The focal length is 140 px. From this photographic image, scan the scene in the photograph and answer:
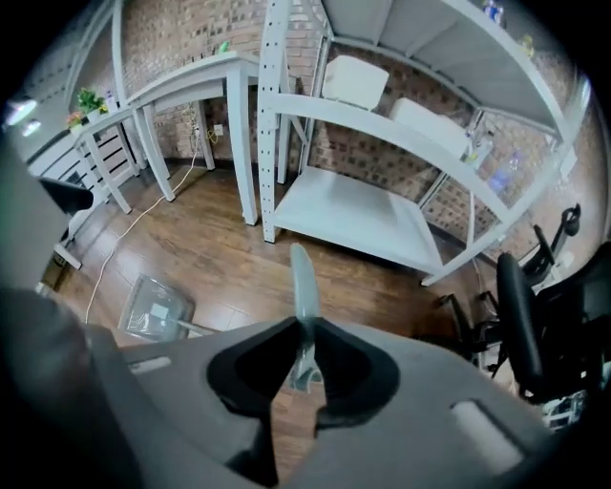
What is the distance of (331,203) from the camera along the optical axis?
714mm

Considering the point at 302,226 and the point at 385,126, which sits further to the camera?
the point at 302,226

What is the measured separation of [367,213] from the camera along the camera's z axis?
719 millimetres

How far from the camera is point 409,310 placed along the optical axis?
62.7cm

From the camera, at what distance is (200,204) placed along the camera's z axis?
32.88 inches

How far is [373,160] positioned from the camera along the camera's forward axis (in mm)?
840

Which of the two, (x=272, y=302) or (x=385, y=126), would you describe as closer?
(x=385, y=126)

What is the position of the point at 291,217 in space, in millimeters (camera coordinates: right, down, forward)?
(-64, -124, 611)

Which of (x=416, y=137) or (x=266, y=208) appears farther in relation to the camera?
(x=266, y=208)

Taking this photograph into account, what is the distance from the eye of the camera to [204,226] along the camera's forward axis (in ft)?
2.420

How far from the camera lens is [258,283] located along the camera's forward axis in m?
0.608

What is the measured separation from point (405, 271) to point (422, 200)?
0.599m

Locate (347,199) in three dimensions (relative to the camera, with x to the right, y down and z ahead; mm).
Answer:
(223, -260, 764)

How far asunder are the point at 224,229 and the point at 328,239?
57.5 cm

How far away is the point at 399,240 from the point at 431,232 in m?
0.827

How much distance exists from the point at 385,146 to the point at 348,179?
0.323 metres

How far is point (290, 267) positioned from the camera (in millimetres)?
678

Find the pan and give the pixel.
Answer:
(154, 310)
